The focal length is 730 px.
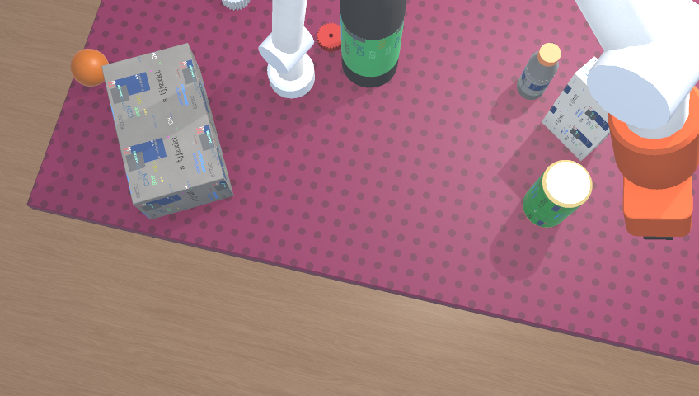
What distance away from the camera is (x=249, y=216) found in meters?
1.07

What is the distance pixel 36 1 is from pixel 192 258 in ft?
3.08

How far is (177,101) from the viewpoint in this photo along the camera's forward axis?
102.4cm

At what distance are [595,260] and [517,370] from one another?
915 mm

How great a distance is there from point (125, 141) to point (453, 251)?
0.49 meters

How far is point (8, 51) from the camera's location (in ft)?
7.02

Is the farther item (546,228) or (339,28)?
(339,28)

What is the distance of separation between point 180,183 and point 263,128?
176mm

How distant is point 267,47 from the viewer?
999mm

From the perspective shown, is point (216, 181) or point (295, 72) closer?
point (216, 181)

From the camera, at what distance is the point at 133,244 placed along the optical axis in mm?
1983

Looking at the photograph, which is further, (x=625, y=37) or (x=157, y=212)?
(x=157, y=212)

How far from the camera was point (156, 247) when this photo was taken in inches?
78.01

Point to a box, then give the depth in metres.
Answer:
(166, 132), 1.011 metres

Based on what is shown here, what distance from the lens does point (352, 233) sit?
106.5 cm

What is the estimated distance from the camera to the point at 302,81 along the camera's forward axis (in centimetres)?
109.2

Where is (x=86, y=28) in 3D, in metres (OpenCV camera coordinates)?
(-0.780, -0.503, 2.159)

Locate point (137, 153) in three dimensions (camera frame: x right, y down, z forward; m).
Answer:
(-0.293, -0.061, 1.003)
